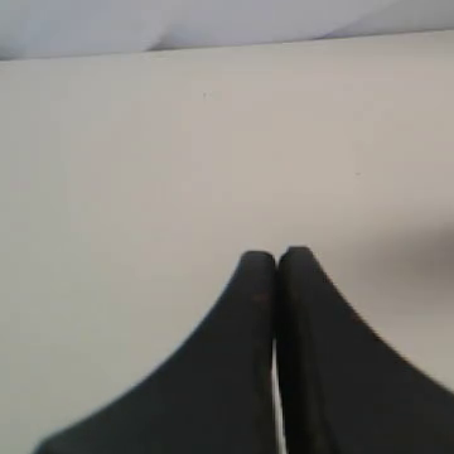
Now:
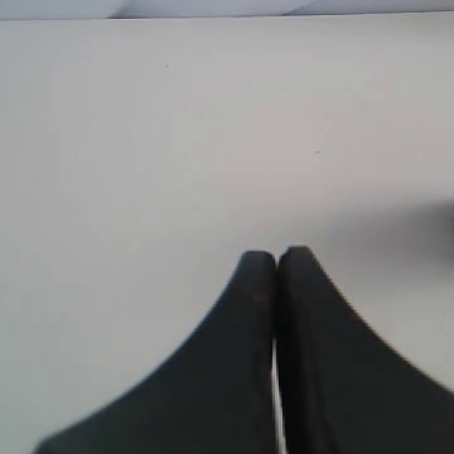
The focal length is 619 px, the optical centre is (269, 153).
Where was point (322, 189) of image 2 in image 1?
[365, 211]
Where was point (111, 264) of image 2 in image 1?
[162, 292]
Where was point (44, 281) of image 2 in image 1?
[99, 311]
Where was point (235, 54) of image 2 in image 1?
[271, 80]
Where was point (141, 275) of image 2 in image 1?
[192, 302]
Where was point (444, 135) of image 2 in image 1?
out of view
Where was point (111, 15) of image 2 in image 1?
[148, 48]
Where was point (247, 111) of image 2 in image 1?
[287, 136]
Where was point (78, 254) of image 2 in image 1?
[130, 283]
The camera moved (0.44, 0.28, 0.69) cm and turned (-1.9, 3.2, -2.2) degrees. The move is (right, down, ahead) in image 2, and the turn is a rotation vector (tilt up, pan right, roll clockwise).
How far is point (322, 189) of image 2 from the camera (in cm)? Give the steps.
Match in image 1: (365, 211)
Lens distortion: small
Corrected for the turn = (365, 211) rotated by (1.9, -3.2, 2.2) degrees = (328, 193)
Disparity in x = 328 - 322 = 6 px, too small to triangulate
Estimated depth: about 43.7 cm
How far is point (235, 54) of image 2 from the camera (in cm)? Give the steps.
Match in image 1: (271, 80)
Lens distortion: small
Corrected for the turn = (271, 80) rotated by (1.9, -3.2, 2.2) degrees = (240, 58)
Disparity in x = 240 - 235 = 5 px, too small to triangulate
Estimated depth: about 62.3 cm
